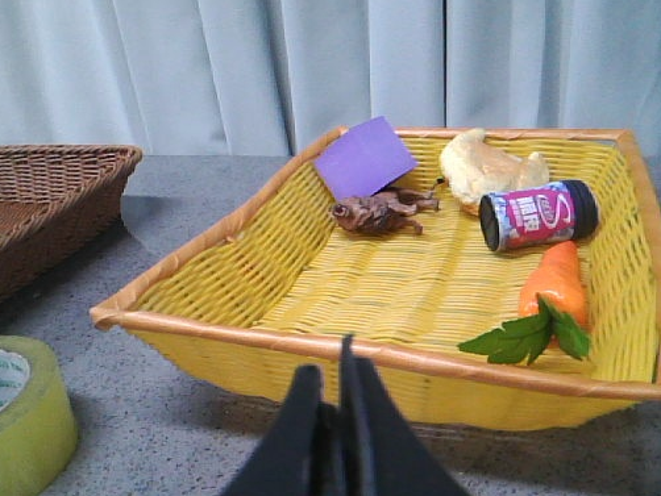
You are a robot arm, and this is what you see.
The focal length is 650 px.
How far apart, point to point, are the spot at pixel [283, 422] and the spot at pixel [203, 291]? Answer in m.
The spot at pixel [283, 422] and the spot at pixel [203, 291] are 0.344 metres apart.
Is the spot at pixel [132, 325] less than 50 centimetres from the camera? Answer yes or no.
yes
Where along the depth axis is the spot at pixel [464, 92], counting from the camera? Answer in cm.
The camera is separated from the spot at pixel [464, 92] by 72.4 centimetres.
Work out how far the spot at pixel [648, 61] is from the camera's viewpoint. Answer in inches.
From the viewpoint of this photo, the spot at pixel [648, 61] is 26.6 inches away.
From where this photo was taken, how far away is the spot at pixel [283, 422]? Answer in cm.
Seen from the camera, the spot at pixel [283, 422] lies at a depth of 9.1 centimetres.
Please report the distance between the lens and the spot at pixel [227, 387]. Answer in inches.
The spot at pixel [227, 387] sits 14.9 inches from the camera.
